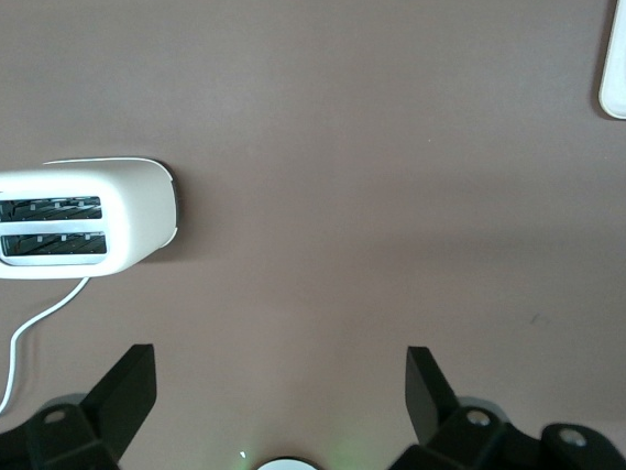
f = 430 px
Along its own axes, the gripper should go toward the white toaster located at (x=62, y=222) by 28.2 cm to the left and 1.8 cm up.
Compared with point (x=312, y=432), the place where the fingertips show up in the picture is higher.
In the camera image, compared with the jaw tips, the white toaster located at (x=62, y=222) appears higher.
